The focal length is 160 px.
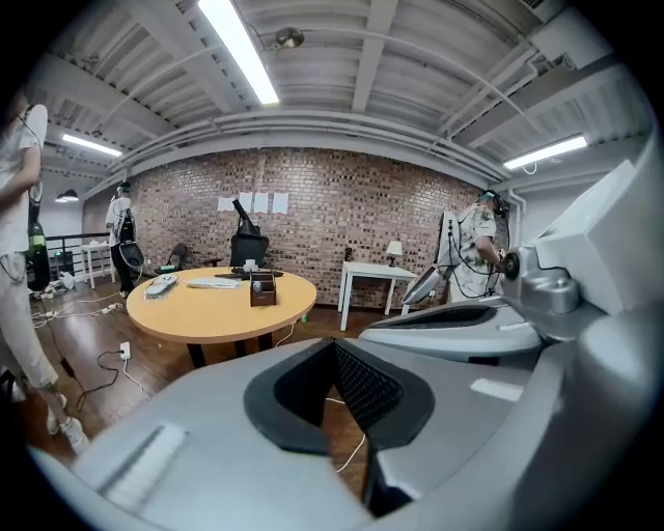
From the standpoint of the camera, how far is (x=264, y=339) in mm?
799

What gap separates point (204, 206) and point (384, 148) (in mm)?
3061

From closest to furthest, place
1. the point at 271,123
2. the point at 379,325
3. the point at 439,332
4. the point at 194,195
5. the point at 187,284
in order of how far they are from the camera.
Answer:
the point at 439,332
the point at 379,325
the point at 187,284
the point at 271,123
the point at 194,195

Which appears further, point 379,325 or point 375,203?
point 375,203

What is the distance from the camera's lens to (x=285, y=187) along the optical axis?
83.70 inches

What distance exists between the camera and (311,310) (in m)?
2.27

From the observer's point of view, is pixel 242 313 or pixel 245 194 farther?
pixel 245 194

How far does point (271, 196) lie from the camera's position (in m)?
2.14

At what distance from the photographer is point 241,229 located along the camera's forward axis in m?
1.11

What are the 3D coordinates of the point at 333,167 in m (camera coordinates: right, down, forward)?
(0.023, -1.421, 2.110)

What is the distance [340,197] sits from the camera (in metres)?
2.17

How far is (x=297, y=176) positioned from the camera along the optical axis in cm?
211.0

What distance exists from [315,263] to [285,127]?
6.694 ft

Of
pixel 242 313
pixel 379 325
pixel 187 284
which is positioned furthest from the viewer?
pixel 187 284

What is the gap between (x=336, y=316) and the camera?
2163mm

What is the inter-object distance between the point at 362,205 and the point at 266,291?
6.551ft

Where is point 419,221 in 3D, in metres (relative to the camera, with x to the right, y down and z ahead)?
(1.393, -0.667, 2.262)

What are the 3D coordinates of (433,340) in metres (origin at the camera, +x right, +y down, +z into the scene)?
(0.048, 0.037, 0.063)

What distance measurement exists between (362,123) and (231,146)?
81.72 inches

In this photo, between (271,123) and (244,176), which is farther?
(244,176)

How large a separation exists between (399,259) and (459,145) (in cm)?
200.3

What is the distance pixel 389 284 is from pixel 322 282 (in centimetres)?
106.3

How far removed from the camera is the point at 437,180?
2188 millimetres
